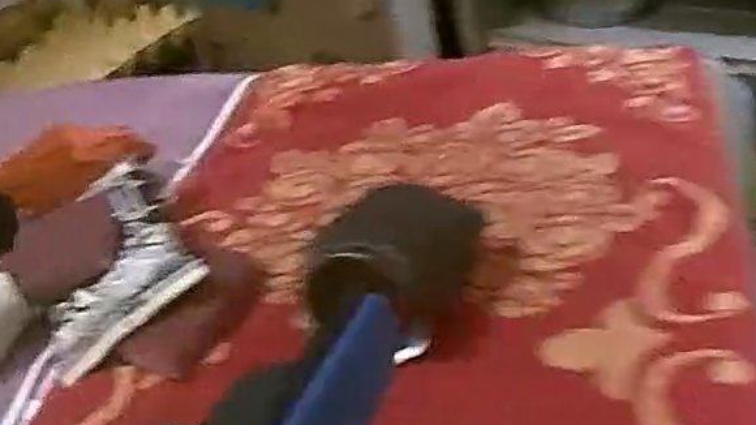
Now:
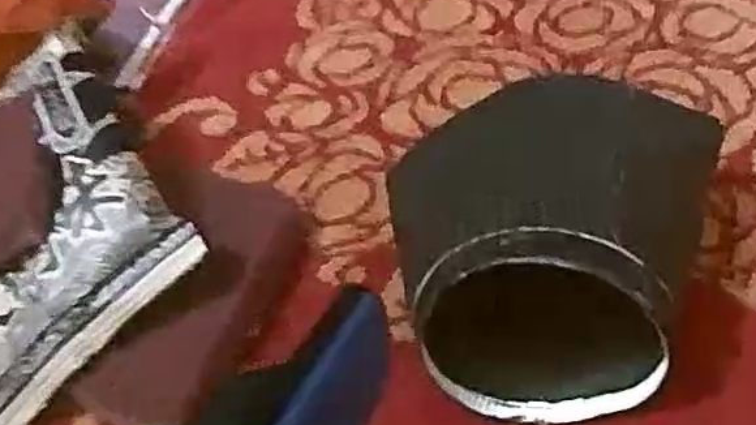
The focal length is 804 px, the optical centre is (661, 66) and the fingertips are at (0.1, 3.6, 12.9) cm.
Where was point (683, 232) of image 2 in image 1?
[456, 273]
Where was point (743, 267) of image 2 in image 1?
[500, 296]
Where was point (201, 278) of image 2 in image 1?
[202, 289]
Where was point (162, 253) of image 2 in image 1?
[183, 272]
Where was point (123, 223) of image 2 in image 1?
[162, 255]
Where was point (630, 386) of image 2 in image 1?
[409, 349]
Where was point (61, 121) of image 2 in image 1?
[126, 205]
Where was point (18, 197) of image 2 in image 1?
[98, 244]
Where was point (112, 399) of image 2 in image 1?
[143, 351]
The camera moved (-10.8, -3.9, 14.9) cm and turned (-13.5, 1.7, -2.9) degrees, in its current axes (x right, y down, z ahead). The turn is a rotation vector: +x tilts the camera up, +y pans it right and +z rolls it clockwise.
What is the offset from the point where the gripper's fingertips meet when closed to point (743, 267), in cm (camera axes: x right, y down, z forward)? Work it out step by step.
In image 1: (500, 296)
Lens distortion: small
With the camera's turn undone = (500, 296) rotated by (13.5, -1.7, 2.9) degrees = (475, 93)
Parallax in x = 475 - 743 = -268 px
Pixels from centre = 475 - 661 = -186 px
Depth = (focal length * move right - pixels from centre * move ahead) / parallax = (804 * (-10.8) - (-186) * 14.9) / (-268) = (-8683.2 - (-2771.4)) / (-268) = -5911.8 / (-268) = 22.1 cm
Right of the camera: about 2.3 cm
Down from the camera: about 5.7 cm
Offset = (right, down, depth) - fingertips = (2.3, 5.7, 22.1) - (0.1, 3.6, 12.9) = (2.2, 2.1, 9.2) cm
Between the fingers? no
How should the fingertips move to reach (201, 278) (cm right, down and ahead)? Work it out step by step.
In image 1: (202, 289)
Lens distortion: too large to triangulate
Depth by eye: about 18.2 cm
Right of the camera: about -12.2 cm
Down from the camera: about 5.6 cm
Offset = (right, down, depth) - fingertips = (-12.2, 5.6, 18.2) - (0.1, 3.6, 12.9) = (-12.3, 2.0, 5.3) cm
Between the fingers? no
